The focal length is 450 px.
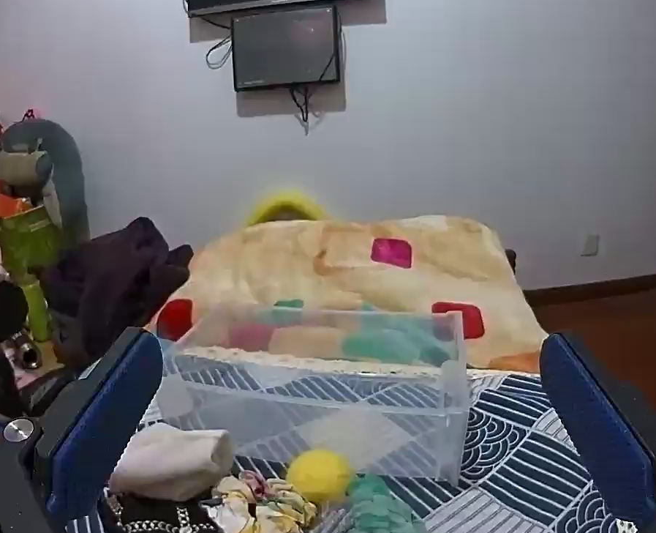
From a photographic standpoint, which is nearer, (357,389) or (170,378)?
(170,378)

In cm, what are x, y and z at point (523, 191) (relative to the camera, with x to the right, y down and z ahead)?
(77.2, -28.3, 165.6)

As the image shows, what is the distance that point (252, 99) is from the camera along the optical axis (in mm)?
1606

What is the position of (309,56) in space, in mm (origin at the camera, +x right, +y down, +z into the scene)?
(-70, -733, 1467)

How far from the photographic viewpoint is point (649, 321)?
153.5cm

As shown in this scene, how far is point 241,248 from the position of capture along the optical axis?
991 mm

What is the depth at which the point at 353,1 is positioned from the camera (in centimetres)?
144.8

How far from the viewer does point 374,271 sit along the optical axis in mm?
850

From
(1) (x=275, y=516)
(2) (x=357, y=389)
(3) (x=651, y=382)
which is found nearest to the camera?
(1) (x=275, y=516)

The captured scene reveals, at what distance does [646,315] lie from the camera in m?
1.58

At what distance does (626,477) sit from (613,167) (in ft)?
6.39

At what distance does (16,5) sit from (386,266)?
82.11 inches

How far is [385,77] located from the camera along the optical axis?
5.062 ft

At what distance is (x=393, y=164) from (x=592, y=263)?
3.260 feet

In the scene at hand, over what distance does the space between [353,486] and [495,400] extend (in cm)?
20.3

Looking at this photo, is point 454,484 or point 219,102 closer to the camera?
point 454,484

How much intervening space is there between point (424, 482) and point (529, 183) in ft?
5.21

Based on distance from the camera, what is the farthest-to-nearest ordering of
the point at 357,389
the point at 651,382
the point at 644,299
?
the point at 644,299
the point at 651,382
the point at 357,389

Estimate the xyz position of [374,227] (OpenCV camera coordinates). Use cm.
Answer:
(10.3, -8.7, 100.8)

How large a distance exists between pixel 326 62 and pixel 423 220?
0.79 meters

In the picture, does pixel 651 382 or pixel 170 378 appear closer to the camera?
pixel 170 378

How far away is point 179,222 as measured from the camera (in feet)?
5.90

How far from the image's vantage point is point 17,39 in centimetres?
154.9
